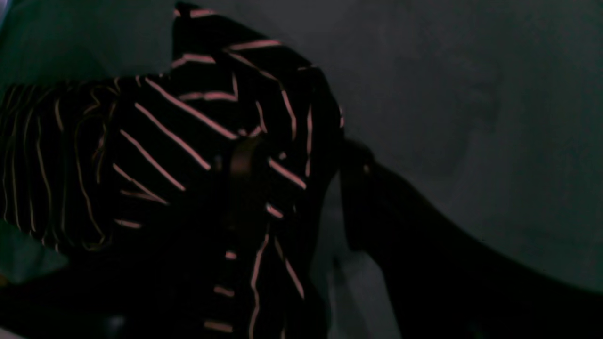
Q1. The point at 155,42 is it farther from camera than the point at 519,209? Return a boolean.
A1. True

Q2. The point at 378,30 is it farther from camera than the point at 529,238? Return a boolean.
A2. True

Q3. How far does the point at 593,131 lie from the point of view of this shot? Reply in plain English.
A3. Approximately 6.4 inches.

